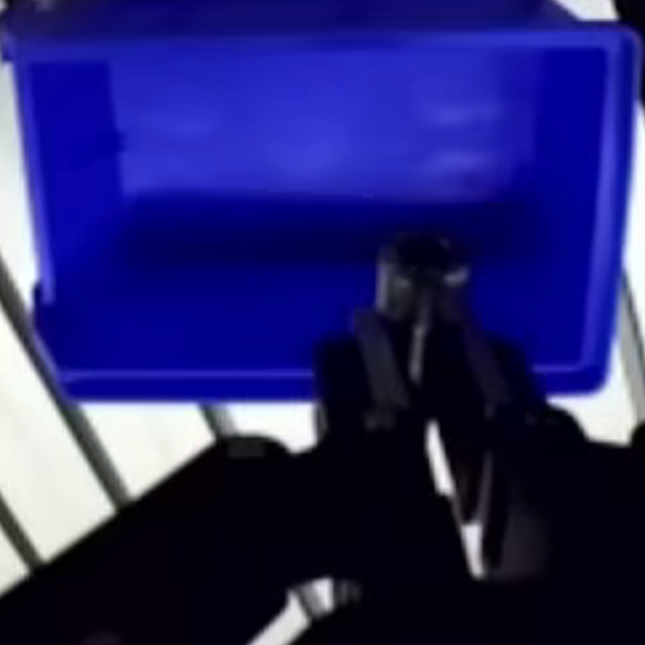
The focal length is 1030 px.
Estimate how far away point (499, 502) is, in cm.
13.3
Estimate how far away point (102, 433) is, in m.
0.374
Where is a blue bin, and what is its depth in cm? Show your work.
Position in the image: (265, 129)
Edge pixels: (33, 199), (628, 188)
Size in the image = √((628 - 33)² + (199 - 188)²) = 595 px
Real size ≈ 16.9 cm
Depth = focal length × real size / size in the image = 1030 × 16.9 / 595 = 29.3 cm
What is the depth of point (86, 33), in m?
0.251
